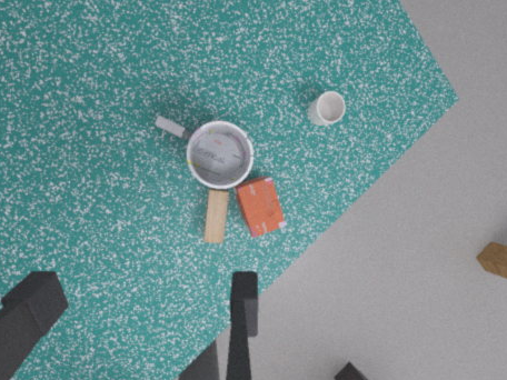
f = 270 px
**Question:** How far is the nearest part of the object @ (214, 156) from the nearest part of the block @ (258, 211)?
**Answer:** 10 mm

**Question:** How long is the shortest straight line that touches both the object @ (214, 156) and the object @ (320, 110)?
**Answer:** 127 mm

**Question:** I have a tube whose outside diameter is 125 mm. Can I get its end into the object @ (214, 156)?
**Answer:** no

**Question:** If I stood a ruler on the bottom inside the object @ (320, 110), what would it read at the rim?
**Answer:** 39 mm

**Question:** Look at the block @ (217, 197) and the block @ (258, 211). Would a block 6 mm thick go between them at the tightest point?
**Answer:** yes

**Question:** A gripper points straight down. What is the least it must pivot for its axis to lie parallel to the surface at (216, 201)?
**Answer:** 90 deg

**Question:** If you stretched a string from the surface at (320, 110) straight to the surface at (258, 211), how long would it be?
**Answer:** 208 mm

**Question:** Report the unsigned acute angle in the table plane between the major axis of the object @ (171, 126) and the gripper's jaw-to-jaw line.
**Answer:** 25 deg

